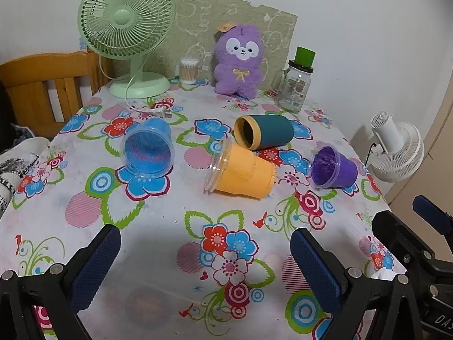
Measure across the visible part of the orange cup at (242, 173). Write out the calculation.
Physical span ≈ 6.1 cm
Edge pixels: (236, 195), (249, 150)
Span in the image = √((249 - 236)² + (195 - 150)²) = 47 px
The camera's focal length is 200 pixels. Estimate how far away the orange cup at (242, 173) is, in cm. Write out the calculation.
Distance from the camera = focal length · physical span / span in the image = 200 · 6.1 / 47 = 26.0 cm
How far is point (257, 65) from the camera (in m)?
0.50
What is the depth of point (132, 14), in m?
0.30
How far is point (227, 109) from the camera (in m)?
0.48
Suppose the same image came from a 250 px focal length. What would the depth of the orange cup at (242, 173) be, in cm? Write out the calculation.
Distance from the camera = focal length · physical span / span in the image = 250 · 6.1 / 47 = 32.4 cm
